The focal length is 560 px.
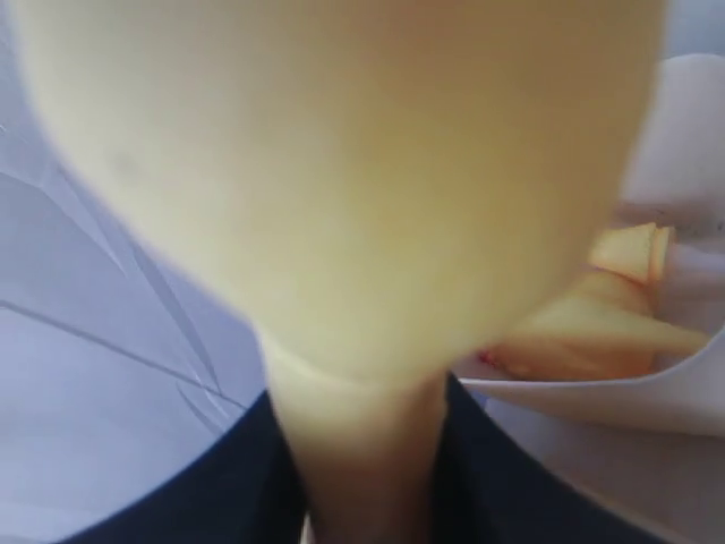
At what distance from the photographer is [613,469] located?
1.222 feet

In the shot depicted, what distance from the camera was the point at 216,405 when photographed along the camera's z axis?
20.01 inches

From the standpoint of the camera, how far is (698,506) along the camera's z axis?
0.32m

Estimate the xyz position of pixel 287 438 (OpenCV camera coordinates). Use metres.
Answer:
(-0.011, 0.029, 0.085)

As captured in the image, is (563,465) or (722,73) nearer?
(722,73)

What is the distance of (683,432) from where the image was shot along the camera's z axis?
0.33 m

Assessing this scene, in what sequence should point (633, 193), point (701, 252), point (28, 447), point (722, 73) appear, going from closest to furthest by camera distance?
1. point (722, 73)
2. point (701, 252)
3. point (633, 193)
4. point (28, 447)

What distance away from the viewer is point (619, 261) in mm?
359

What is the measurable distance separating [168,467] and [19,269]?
0.675ft

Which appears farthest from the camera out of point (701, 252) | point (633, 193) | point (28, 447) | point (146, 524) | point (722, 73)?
point (28, 447)

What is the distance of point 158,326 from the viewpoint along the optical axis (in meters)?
0.48

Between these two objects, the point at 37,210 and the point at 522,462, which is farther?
the point at 37,210

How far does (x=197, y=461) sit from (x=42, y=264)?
428 millimetres

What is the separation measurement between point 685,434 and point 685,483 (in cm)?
2.9

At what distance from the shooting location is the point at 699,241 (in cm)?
38.4

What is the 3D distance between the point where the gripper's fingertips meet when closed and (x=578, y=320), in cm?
26.1

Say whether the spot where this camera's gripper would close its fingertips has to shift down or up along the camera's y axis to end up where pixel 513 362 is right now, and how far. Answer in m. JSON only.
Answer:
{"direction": "down", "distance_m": 0.052}

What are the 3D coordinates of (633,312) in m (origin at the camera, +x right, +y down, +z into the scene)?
(0.162, 0.039, 0.334)

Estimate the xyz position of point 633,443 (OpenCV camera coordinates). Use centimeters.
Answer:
(17.9, 12.9, 36.9)

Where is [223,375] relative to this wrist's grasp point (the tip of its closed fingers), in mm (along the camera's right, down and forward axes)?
(-127, 86, 391)

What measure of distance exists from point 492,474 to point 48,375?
45.6cm

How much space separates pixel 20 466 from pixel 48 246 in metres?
0.17

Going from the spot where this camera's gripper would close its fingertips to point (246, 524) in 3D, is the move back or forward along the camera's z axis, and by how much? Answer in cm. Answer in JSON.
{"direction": "back", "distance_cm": 5.8}

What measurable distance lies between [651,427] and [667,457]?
0.03 metres

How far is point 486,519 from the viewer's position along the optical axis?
6.3 cm

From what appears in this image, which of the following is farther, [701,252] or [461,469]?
[701,252]

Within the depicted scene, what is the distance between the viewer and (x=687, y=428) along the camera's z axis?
31.2 centimetres
